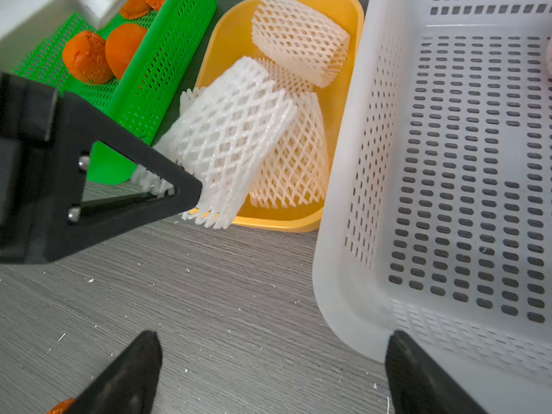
Would you say the orange at (84, 52) or the white basket at (517, 217) is farther from the gripper's fingertips? Format: JSON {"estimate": "orange"}
which is farther from the gripper fingertips, the green basket at (134, 99) or the yellow tray at (302, 221)? Format: JSON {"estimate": "green basket"}
